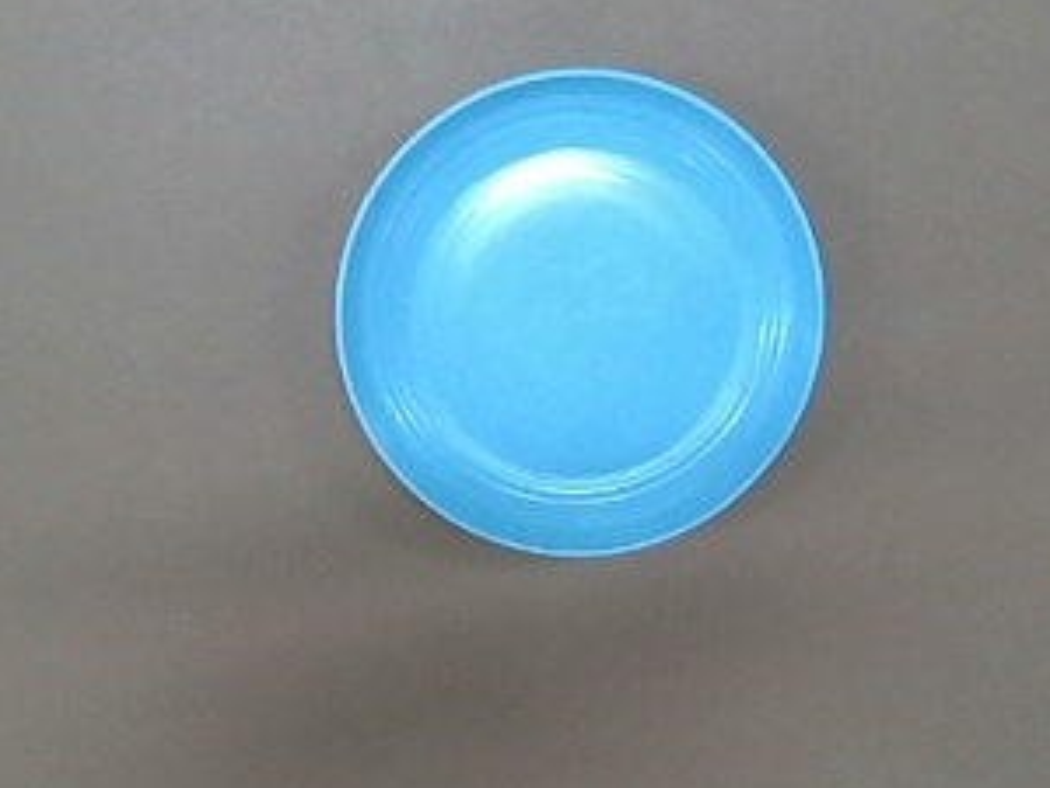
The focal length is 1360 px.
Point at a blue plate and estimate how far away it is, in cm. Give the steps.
Location: (579, 320)
Endpoints: (337, 313), (824, 313)
Size in pixels = 824 - 337 = 487 px
True size ~ 19.8 cm
Depth = focal length * true size / size in pixels = 1360 * 19.8 / 487 = 55.3 cm
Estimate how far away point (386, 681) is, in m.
0.596
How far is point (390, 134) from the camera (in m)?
0.558
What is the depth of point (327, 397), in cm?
57.5
